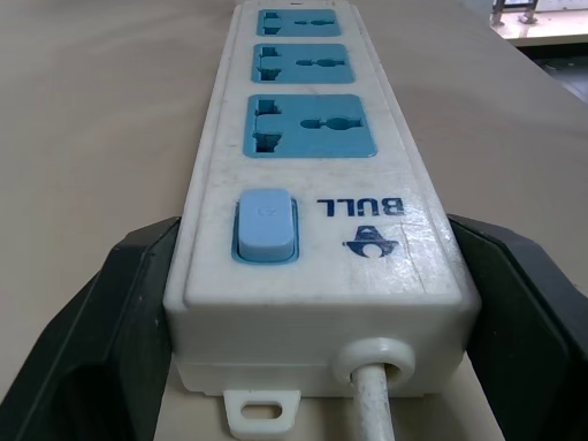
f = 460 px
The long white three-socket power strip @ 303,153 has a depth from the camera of 11 cm.
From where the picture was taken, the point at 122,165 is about 15 cm away.
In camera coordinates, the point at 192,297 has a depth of 8 cm.
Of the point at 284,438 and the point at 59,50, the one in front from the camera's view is the point at 284,438.
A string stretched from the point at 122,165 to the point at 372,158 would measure 9 cm.
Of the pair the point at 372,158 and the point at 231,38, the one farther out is the point at 231,38.
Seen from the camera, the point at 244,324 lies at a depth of 8 cm.
